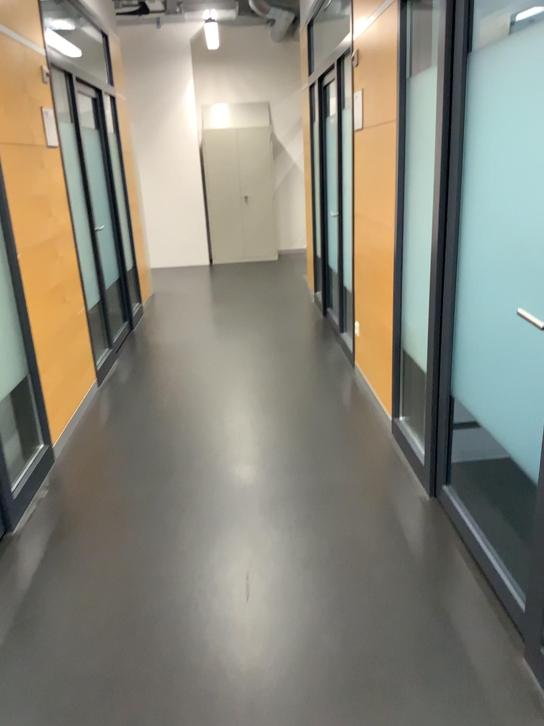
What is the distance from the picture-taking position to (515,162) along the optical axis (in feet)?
5.64

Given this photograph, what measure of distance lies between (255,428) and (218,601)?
142 cm

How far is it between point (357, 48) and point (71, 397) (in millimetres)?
2477

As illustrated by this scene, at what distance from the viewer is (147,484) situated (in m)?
2.86

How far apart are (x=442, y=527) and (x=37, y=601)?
1.55 meters

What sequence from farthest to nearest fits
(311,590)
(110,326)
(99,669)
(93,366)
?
(110,326) → (93,366) → (311,590) → (99,669)

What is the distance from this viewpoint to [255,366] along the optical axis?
4465 millimetres

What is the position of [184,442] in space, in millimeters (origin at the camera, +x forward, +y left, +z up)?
(3289, 474, -478)

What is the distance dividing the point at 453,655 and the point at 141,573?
1.12 metres

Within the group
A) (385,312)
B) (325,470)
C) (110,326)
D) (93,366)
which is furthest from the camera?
(110,326)

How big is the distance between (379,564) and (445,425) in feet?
2.00

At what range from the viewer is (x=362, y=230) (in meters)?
3.64

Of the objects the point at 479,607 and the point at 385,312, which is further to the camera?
the point at 385,312

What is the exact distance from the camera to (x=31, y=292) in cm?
304

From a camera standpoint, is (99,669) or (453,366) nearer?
(99,669)

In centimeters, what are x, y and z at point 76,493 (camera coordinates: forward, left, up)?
(282, 91, -65)

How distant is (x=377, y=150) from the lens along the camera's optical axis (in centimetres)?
325

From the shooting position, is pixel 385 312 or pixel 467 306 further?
pixel 385 312

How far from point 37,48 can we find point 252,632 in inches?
120

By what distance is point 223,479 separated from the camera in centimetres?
288

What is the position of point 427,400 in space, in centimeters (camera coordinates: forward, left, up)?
(253, -66, -19)

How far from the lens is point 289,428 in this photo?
340cm

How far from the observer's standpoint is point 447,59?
2096 mm
